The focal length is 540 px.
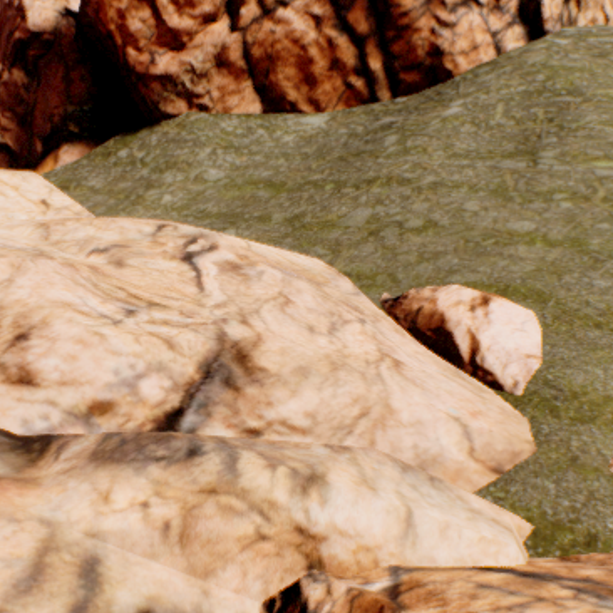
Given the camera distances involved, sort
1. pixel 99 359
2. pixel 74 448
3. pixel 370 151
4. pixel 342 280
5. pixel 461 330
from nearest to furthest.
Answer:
pixel 74 448 → pixel 99 359 → pixel 461 330 → pixel 342 280 → pixel 370 151

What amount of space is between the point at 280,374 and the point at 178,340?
69.5 inches

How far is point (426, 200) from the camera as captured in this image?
60.8 ft

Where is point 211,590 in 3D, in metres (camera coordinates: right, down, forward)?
(-0.99, 2.95, 5.27)

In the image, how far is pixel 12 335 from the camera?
311 inches

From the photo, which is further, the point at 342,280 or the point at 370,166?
the point at 370,166

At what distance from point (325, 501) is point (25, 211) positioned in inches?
555

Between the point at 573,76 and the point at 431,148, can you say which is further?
the point at 573,76

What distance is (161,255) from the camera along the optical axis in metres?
11.6

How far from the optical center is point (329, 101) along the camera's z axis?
103 ft

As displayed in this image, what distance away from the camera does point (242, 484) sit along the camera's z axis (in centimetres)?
558

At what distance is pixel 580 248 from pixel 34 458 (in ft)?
44.2

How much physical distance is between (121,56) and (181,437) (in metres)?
32.9

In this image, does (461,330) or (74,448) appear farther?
(461,330)

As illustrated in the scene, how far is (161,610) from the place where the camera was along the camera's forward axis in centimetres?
474

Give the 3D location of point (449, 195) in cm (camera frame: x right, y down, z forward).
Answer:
(460, -359, 1864)

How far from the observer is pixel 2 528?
186 inches

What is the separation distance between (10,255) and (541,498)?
9.63 meters

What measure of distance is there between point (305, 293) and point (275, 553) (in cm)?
658

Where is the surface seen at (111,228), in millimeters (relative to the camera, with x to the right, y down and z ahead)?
(-4821, -1880, 12859)

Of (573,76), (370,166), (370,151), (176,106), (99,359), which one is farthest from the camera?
(176,106)

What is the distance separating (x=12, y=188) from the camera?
54.4 ft

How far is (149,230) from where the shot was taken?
1289 cm
